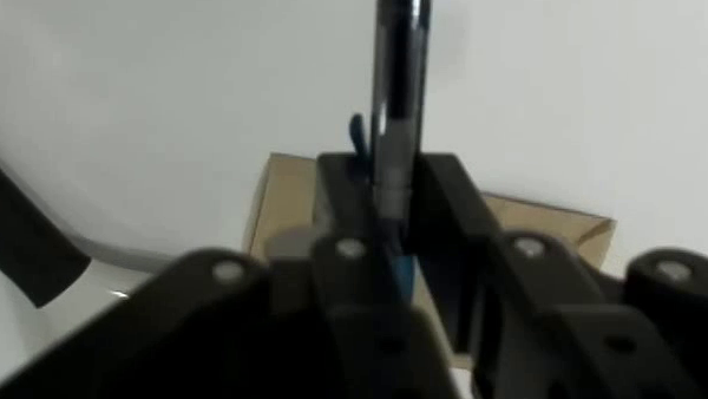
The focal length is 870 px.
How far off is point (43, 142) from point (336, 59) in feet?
0.457

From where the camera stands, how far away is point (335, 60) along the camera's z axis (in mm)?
374

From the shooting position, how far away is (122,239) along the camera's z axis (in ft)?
1.359

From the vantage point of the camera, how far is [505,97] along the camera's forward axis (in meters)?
0.392

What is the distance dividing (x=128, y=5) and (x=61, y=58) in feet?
0.129

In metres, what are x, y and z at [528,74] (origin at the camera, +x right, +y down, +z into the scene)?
(0.074, -0.055, 0.387)

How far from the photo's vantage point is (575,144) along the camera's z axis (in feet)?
1.342

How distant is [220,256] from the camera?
124 mm

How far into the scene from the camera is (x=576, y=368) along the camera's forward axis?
0.101m

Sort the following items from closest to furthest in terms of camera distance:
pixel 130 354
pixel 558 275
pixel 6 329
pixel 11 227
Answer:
pixel 130 354 → pixel 558 275 → pixel 11 227 → pixel 6 329

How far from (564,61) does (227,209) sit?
0.165 m

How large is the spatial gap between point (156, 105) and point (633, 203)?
0.227 meters

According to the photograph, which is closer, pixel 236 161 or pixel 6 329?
pixel 236 161

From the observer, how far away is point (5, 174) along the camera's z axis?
38.8cm

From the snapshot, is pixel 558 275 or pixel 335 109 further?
pixel 335 109

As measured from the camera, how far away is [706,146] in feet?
1.369

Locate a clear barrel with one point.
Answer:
[400,67]

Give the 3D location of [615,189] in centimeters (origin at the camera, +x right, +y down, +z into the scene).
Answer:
(11.9, -0.6, 42.5)
